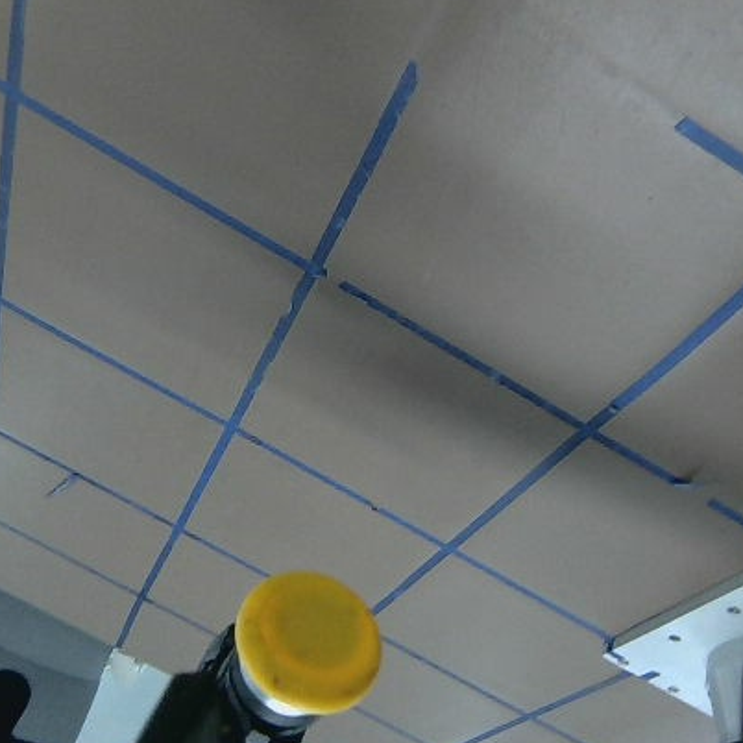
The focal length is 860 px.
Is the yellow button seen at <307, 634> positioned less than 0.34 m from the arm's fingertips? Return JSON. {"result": true}
